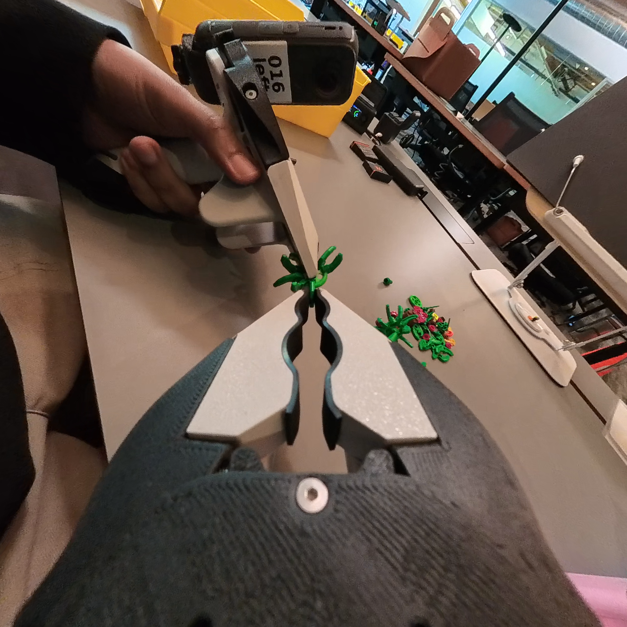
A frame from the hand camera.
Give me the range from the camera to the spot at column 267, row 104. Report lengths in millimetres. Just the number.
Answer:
138
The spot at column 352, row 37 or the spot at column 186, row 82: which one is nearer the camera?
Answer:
spot at column 352, row 37
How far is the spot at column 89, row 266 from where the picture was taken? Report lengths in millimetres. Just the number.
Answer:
155
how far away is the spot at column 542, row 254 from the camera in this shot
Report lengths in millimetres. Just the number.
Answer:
431
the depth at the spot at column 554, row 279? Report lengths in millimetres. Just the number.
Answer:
1743
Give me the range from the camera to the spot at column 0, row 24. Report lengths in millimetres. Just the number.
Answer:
127
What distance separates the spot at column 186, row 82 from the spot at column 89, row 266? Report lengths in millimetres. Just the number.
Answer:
171
